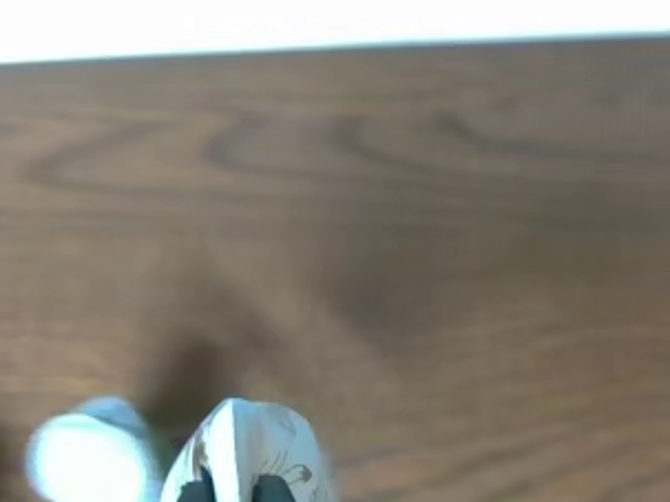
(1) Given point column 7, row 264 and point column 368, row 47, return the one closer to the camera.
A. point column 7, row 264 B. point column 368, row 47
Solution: A
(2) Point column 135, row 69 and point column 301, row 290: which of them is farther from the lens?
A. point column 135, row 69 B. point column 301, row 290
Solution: A
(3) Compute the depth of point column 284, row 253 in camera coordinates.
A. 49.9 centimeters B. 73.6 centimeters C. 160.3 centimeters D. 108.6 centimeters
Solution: A
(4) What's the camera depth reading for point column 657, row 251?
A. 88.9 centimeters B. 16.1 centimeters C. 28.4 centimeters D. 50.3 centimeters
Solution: D
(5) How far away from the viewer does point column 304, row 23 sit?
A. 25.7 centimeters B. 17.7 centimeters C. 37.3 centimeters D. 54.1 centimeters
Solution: D
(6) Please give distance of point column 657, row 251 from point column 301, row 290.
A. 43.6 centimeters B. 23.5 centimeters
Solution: B
